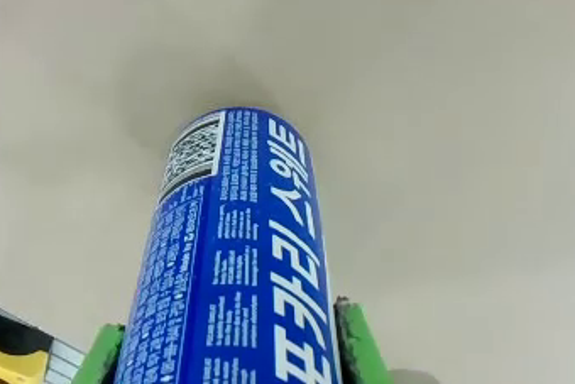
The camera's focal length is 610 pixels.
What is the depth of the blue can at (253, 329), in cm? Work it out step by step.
Actual size ≈ 4.4 cm
Edges: (125, 329), (335, 329)
Size in pixels = 335 − 125 = 210 px
Distance from the camera = focal length × actual size ÷ size in pixels = 610 × 4.4 ÷ 210 = 12.8 cm
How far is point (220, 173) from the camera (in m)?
0.158
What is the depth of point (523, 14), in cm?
17.6
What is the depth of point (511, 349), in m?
0.287
